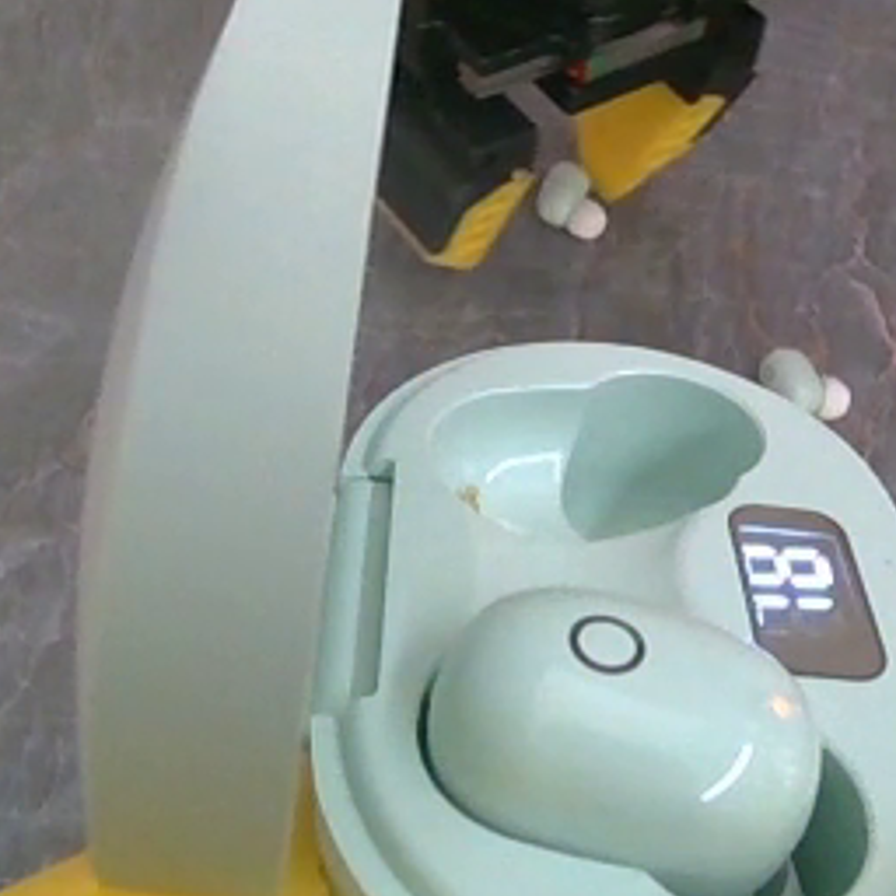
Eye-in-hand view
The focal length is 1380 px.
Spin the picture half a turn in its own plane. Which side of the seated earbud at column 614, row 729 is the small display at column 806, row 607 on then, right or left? Left.
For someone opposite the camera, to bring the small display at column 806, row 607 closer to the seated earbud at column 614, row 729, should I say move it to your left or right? Right.
